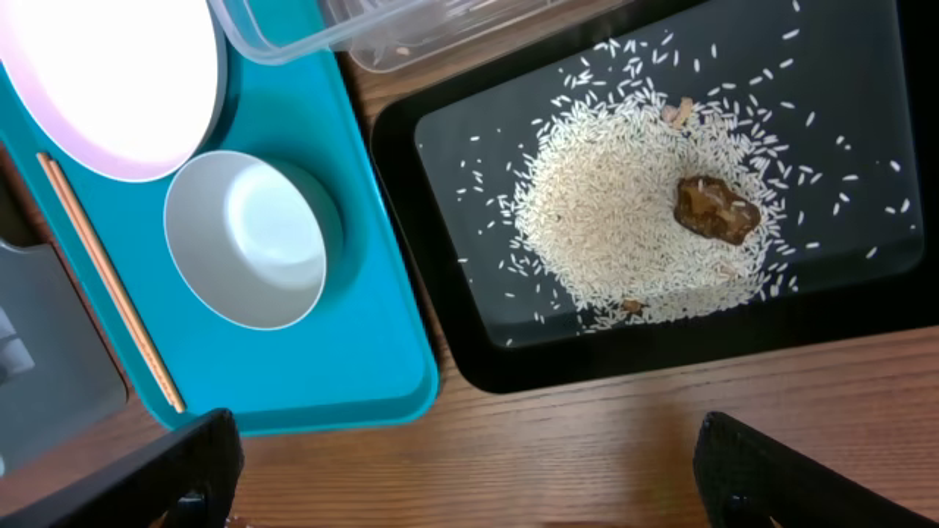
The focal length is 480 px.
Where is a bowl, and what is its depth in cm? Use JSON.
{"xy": [253, 228], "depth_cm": 34.9}
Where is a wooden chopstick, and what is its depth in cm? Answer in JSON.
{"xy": [53, 170], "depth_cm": 38.4}
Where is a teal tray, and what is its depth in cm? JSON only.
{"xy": [338, 373], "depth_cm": 38.2}
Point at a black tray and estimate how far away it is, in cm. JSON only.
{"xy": [861, 305], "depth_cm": 25.1}
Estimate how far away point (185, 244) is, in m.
0.33
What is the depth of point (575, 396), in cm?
33.5
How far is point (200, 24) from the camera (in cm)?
30.3
